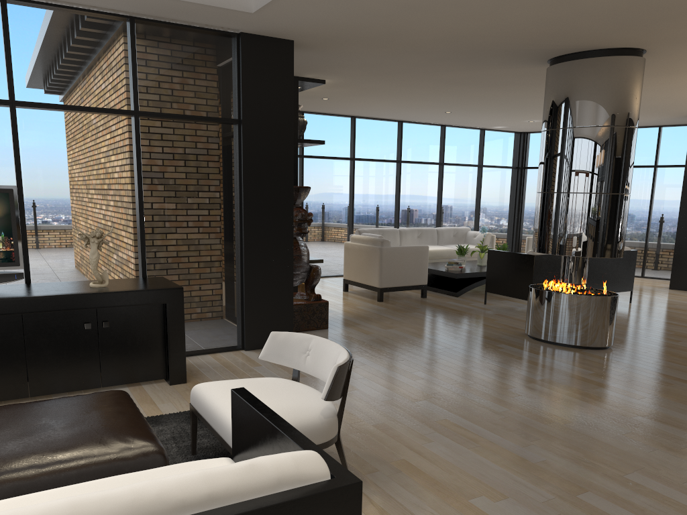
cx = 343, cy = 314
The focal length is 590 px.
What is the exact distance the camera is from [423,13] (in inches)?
170

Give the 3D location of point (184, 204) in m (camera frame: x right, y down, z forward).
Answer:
(-1.35, -0.93, 5.03)

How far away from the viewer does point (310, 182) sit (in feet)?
32.6

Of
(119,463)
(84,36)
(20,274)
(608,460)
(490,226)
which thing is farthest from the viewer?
(490,226)

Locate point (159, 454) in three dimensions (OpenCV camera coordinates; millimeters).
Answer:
(-731, 559, 2349)

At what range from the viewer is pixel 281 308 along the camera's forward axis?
18.2 ft

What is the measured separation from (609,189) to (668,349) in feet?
5.64

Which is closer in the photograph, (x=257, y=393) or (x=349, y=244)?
(x=257, y=393)

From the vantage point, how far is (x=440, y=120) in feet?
34.2

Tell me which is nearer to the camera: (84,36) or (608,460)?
(608,460)

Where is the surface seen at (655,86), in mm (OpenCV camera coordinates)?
(3661, -2667, 6942)

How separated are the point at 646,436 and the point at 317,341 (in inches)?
84.8

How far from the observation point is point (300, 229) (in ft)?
20.1

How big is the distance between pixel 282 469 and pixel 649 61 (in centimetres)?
595

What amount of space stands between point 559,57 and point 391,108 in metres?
3.83

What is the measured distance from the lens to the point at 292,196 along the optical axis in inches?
213

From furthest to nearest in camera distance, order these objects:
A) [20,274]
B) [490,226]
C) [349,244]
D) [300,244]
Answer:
1. [490,226]
2. [349,244]
3. [300,244]
4. [20,274]

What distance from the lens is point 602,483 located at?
3.05 meters

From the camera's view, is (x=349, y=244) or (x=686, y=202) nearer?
(x=349, y=244)

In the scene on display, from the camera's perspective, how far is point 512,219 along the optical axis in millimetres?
12383

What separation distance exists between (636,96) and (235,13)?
3.53 m

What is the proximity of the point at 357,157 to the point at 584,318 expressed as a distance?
18.9 ft

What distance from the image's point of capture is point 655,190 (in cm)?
1078
